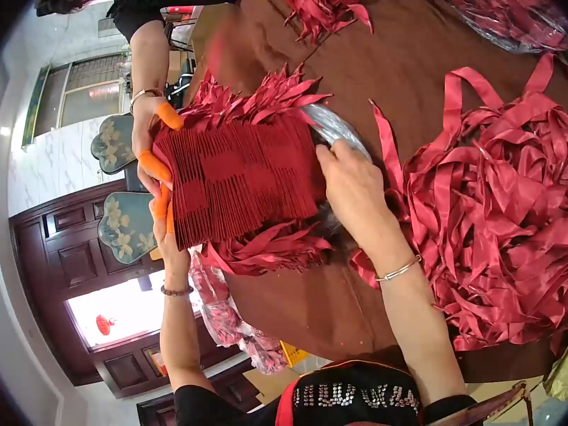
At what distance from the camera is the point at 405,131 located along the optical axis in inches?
11.80

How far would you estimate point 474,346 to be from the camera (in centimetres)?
17.2

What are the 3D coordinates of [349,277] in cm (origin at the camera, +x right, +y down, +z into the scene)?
(10.7, 10.6, 34.0)

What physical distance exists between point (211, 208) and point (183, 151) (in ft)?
0.260

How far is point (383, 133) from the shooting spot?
23.2 centimetres

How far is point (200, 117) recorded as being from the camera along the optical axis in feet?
0.971

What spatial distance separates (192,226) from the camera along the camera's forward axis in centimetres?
22.7

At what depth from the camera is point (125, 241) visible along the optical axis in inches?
44.28

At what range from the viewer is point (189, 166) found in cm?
23.7

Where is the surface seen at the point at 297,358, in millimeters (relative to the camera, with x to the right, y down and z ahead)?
(59, 705, 890)

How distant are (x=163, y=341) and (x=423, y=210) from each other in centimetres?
41.6

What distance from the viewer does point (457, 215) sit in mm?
170

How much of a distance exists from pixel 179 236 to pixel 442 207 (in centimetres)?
27.8

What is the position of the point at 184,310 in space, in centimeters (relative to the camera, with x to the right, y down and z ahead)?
(-16.4, 15.6, 30.3)

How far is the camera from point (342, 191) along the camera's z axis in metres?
0.229

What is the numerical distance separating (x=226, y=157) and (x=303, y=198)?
117 mm

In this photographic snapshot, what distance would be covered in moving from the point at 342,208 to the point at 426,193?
0.098 meters
